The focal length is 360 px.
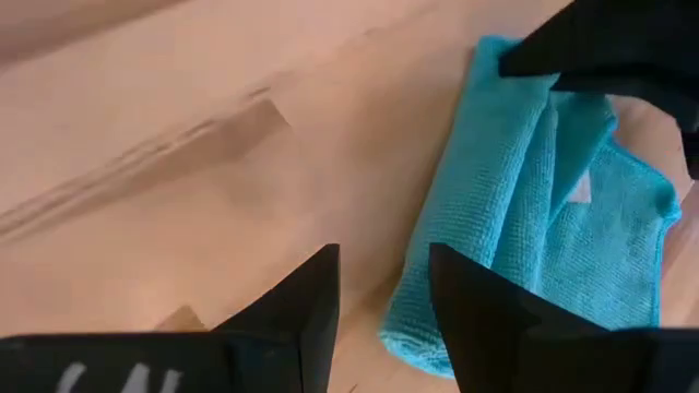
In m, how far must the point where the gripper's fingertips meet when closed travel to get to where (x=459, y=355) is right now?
0.035

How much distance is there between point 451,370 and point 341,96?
0.107m

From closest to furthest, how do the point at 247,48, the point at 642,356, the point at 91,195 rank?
1. the point at 642,356
2. the point at 91,195
3. the point at 247,48

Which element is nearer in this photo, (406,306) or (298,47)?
(406,306)

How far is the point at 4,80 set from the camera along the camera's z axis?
0.102m

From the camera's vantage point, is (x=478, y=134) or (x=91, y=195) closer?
(x=91, y=195)

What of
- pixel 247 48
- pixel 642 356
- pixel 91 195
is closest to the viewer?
pixel 642 356

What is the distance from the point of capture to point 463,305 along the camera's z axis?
0.079m

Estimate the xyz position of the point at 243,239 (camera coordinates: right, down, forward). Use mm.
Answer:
(-36, 14, 119)

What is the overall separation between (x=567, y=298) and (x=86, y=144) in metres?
0.200

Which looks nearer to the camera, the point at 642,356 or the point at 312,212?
the point at 642,356

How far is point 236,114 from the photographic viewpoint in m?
0.125

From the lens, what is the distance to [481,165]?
0.140 m

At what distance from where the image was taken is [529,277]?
13.5 centimetres

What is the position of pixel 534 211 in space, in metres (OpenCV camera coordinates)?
(0.075, 0.005, 0.143)

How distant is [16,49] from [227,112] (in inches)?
2.40

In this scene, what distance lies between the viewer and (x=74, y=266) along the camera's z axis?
0.101 metres

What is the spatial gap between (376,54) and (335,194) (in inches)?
2.53

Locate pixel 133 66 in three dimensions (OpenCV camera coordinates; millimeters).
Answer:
(-71, -43, 115)

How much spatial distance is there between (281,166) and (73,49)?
0.073 metres

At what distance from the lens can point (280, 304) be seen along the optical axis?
6.8cm

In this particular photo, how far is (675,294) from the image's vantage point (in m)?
0.197

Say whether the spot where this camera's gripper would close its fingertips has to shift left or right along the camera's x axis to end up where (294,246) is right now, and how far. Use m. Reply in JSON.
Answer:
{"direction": "left", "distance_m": 0.030}

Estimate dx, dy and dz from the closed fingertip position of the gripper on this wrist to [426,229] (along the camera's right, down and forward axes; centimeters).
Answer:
(1.8, -0.7, 2.3)

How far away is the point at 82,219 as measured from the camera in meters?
0.104

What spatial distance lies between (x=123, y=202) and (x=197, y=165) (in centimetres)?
2.4

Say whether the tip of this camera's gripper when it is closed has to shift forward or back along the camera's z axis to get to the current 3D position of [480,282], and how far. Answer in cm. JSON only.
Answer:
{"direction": "back", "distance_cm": 3.3}
